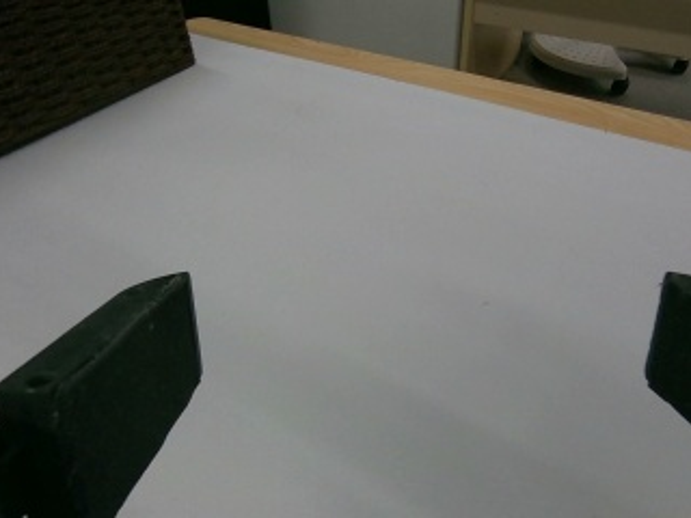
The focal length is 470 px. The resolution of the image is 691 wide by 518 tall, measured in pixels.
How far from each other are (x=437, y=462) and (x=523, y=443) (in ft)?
0.126

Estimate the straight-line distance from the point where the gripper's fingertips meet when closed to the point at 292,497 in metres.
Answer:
0.125

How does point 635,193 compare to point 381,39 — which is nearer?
point 635,193

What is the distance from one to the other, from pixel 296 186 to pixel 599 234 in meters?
0.206

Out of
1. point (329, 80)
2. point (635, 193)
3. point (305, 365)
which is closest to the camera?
point (305, 365)

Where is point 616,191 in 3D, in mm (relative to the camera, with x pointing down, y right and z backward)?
(-47, 188, -312)

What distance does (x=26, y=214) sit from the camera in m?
0.342

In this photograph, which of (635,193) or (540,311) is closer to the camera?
(540,311)

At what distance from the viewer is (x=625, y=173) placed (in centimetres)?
32.4

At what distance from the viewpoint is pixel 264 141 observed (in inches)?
15.49

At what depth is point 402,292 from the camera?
0.863 feet

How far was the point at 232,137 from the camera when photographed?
40.3 cm

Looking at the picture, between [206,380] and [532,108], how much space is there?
0.379m

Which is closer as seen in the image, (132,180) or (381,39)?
(132,180)

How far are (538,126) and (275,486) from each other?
1.099ft

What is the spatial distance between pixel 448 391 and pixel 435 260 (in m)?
0.088

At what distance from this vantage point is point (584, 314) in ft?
0.790

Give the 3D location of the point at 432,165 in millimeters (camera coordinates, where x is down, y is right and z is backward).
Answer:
(-71, 66, -350)

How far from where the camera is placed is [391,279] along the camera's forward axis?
271 mm

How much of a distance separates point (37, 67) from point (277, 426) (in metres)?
0.368

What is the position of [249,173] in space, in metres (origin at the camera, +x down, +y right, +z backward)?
(-0.064, -0.072, -0.360)

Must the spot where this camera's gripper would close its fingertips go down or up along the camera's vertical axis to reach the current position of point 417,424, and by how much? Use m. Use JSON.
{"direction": "down", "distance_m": 0.067}

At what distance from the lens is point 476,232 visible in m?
0.294

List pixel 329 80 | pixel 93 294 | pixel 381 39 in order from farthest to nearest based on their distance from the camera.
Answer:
pixel 381 39, pixel 329 80, pixel 93 294

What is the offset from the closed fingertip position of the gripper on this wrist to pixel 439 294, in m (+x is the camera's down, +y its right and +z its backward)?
(0.014, 0.036, -0.149)

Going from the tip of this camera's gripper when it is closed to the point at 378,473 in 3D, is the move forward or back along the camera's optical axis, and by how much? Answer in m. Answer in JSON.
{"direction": "forward", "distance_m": 0.081}

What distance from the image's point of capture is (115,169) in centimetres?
37.8
